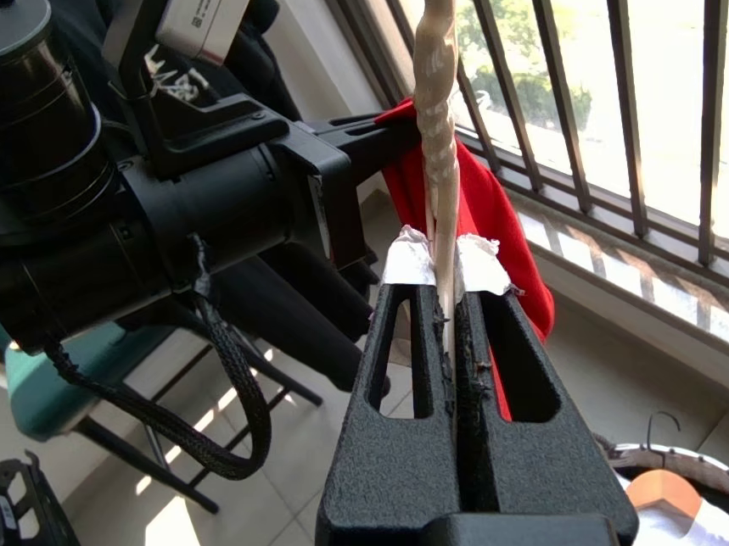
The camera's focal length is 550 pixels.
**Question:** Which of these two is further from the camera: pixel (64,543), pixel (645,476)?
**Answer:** pixel (645,476)

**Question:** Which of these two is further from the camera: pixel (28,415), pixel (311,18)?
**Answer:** pixel (311,18)

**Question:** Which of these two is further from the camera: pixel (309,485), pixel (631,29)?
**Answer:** pixel (309,485)

